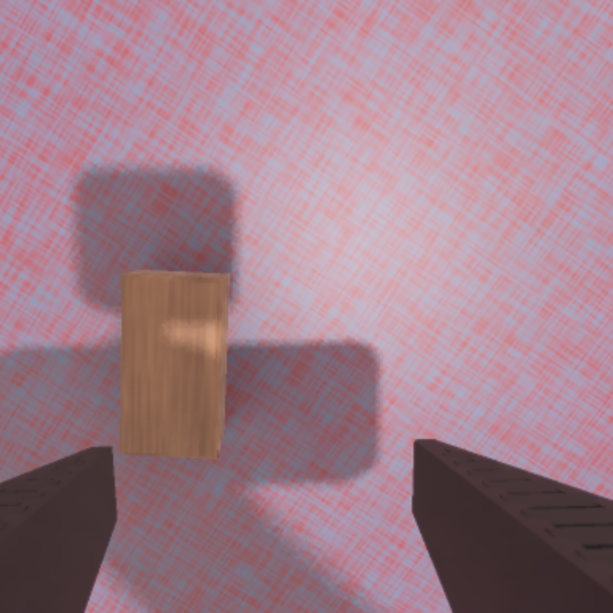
Does the spot at pixel (8, 24) sit on the left-hand side of the gripper in this picture?
a. No b. Yes
Answer: b
Does the block @ (173, 363) sit on the left-hand side of the gripper in this picture?
a. Yes b. No
Answer: a
Does the spot at pixel (37, 3) sit on the left-hand side of the gripper in this picture?
a. No b. Yes
Answer: b
Does the spot at pixel (131, 380) sit on the left-hand side of the gripper in this picture?
a. Yes b. No
Answer: a
how far ahead of the gripper tips is the block @ (173, 363) along its axis
a. 1.0 in b. 1.6 in
Answer: b
Would moving the gripper 1.5 in in its pointing direction leave it still before the spot at pixel (8, 24)?
a. No b. Yes
Answer: b
Estimate the vertical offset, in the tool frame, from the end-effector axis to the block @ (173, 363). (Unit: inches)
Answer: 0.6 in up.
remaining end effector advance to the spot at pixel (131, 380)?
a. 3.2 in b. 0.8 in c. 0.4 in d. 1.6 in
Answer: d
